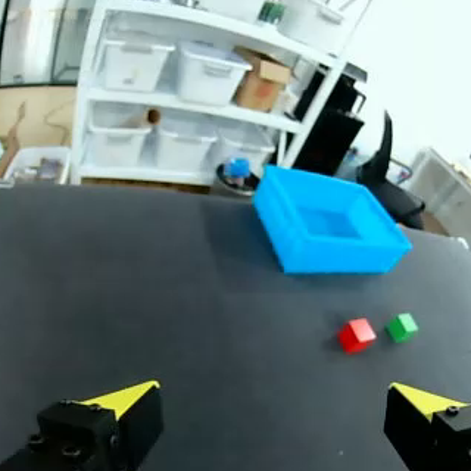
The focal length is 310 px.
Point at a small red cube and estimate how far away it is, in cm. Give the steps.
Pixel: (356, 333)
Edge pixels: (340, 343), (372, 327)
Apparent size = √((372 - 340)² + (343 - 327)²) = 36 px
True size ≈ 4.5 cm
Depth = focal length × true size / apparent size = 310 × 4.5 / 36 = 38.8 cm
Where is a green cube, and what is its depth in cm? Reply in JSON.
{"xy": [402, 326], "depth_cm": 41.4}
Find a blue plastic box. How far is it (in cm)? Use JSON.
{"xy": [327, 225], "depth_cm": 55.4}
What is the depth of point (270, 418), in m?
0.275
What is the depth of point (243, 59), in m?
1.240
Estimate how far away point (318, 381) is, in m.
0.326
